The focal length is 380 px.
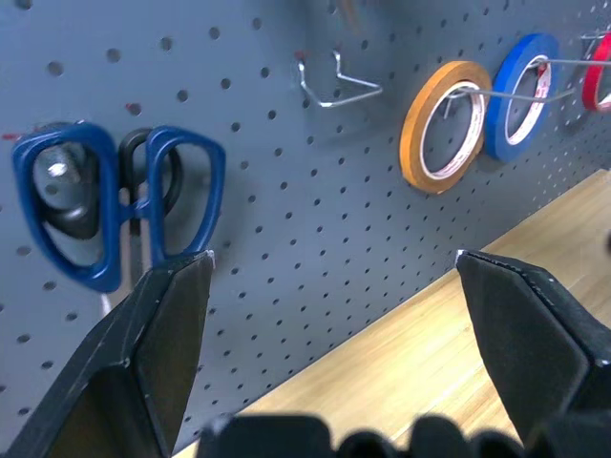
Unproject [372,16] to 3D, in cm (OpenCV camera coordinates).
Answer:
(4.2, -13.3, 23.0)

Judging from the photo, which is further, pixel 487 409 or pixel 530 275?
pixel 487 409

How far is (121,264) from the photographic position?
0.177 m

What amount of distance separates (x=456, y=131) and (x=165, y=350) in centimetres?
31.7

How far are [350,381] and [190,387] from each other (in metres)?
0.286

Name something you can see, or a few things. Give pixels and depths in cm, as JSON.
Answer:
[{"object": "free hook", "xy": [339, 64], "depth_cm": 23.2}]

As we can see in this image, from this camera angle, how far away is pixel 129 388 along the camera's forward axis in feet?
0.201

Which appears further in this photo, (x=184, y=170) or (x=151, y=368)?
(x=184, y=170)

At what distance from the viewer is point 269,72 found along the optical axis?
0.212 m

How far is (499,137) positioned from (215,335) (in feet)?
0.989

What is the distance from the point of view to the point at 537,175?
0.455m

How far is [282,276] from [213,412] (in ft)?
0.464

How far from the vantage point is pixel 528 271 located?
0.265 ft

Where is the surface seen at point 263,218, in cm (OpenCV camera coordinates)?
(-2.8, -0.9, 25.9)

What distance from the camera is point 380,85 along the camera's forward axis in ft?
0.850

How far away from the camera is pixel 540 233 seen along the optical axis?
0.475 m

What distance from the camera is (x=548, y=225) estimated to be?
0.486 metres

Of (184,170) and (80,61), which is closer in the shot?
(80,61)
